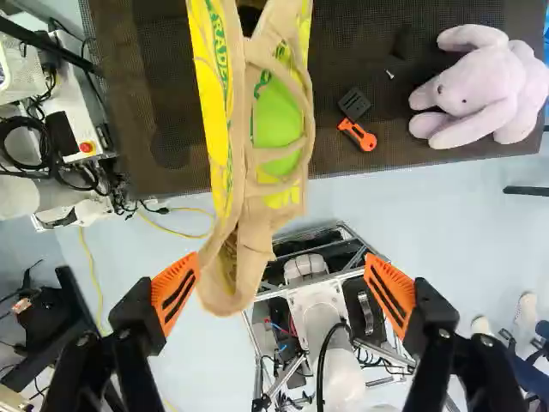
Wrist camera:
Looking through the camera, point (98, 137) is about 59.9 centimeters away.
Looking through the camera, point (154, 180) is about 51.0 centimeters away.
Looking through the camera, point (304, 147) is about 44.5 centimeters away.
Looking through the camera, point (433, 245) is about 127.9 centimeters away.
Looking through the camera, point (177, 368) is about 146.4 centimeters away.
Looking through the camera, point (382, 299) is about 14.9 centimeters away.
